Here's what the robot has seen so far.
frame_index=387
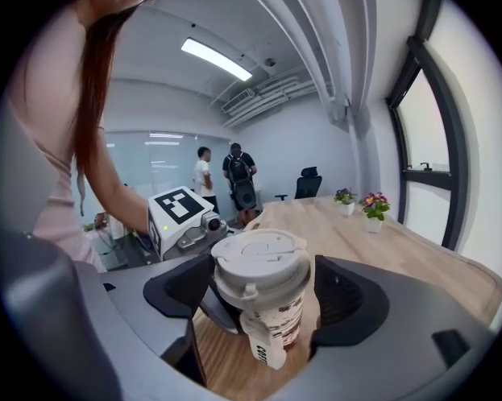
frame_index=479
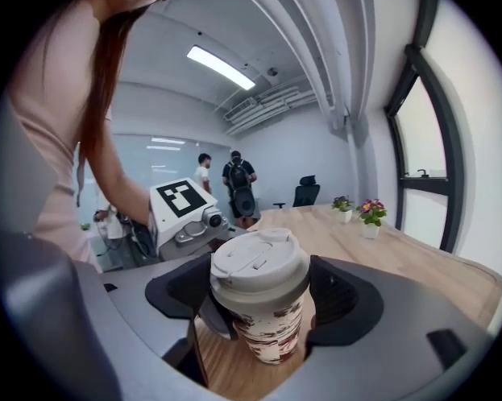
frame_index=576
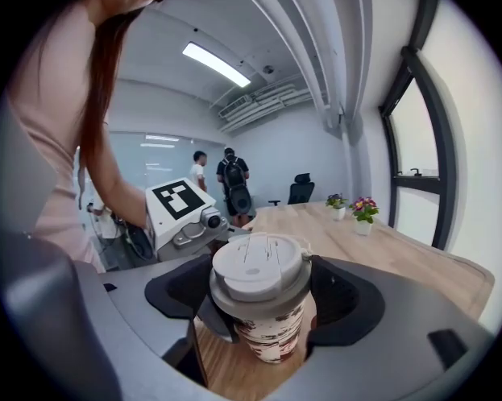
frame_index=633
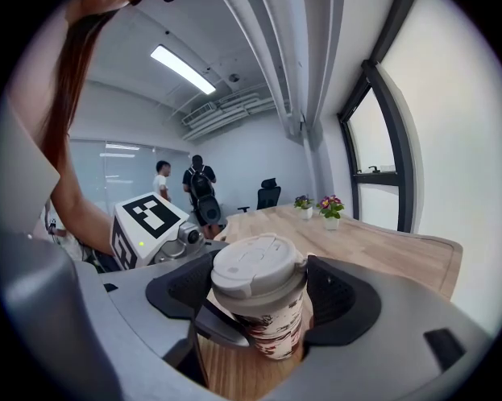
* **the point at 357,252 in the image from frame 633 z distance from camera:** 0.28m
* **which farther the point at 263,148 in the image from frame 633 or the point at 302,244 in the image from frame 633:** the point at 263,148 in the image from frame 633
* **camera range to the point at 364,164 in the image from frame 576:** 1.29m
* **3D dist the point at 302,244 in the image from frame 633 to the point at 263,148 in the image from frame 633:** 2.77m
